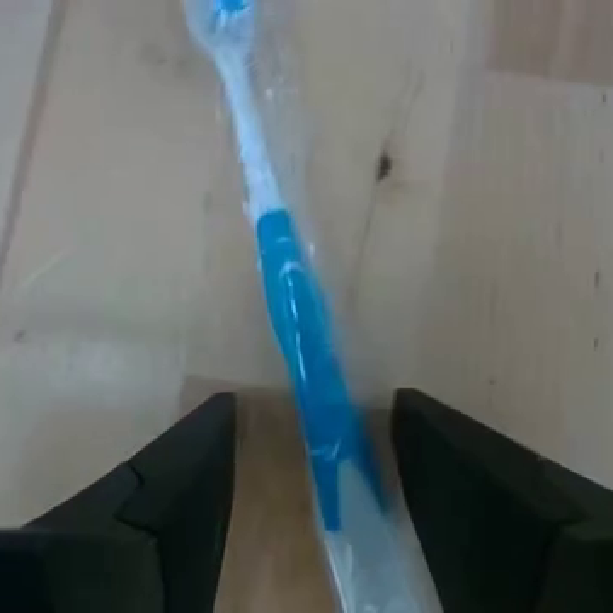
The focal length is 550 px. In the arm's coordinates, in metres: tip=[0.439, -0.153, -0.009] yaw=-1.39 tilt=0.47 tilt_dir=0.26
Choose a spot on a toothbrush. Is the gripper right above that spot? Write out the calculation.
Toothbrush: pixel (356, 527)
Going straight down, the gripper lands at: (321, 407)
Error right in the picture ~ 0.006 m
Error up in the picture ~ -0.022 m
Picture right, in the arm's axes = (cos(yaw), sin(yaw)) = (cos(-1.39), sin(-1.39)) = (0.180, -0.984)
Picture up, in the arm's axes = (-sin(yaw), cos(yaw)) = (0.984, 0.180)
Move = error right * picture right + error up * picture up = 0.006 * (0.180, -0.984) + (-0.022) * (0.984, 0.180) = (-0.021, -0.010) m
Goal = tip + move = (0.439, -0.153) + (-0.021, -0.010) = (0.418, -0.163) m
Distance to move = sqrt((-0.021)**2 + (-0.010)**2) = 0.023 m
Lined up (within 0.02 m)? 0.023 >= 0.02, so no
